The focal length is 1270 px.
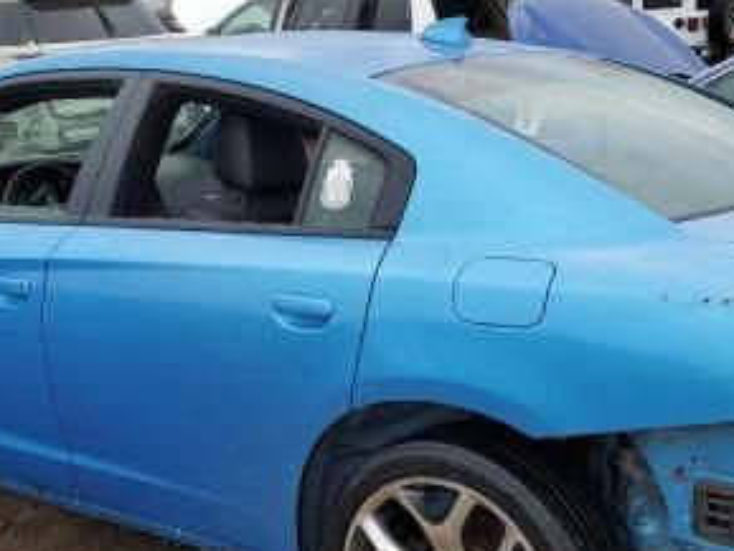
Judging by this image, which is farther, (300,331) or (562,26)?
(562,26)

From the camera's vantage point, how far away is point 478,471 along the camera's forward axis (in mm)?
2613

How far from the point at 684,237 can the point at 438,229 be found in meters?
0.51

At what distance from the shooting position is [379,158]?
114 inches

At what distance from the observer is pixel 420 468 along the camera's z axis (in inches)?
106

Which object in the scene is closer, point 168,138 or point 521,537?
point 521,537

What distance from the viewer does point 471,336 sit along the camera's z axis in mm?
2583

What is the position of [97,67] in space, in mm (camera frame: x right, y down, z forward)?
(-730, -561, 3487)

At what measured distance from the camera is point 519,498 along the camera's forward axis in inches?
101

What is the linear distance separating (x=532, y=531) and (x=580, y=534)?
97 millimetres

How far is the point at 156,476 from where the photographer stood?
326 cm

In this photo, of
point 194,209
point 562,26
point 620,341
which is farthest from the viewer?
point 562,26

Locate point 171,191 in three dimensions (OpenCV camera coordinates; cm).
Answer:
(-53, -22, 346)

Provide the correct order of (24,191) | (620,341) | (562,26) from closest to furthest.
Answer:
(620,341), (24,191), (562,26)

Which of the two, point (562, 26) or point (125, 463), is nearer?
point (125, 463)

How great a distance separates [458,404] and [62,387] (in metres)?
1.25

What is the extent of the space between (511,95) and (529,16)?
195 inches

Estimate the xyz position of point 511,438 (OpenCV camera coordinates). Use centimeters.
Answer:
(31, 34, 268)

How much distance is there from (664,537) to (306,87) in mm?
1338

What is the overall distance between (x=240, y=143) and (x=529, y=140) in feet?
2.61

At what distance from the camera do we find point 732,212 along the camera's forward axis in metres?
2.84

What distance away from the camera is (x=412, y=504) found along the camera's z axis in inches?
108

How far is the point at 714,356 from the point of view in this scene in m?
2.30
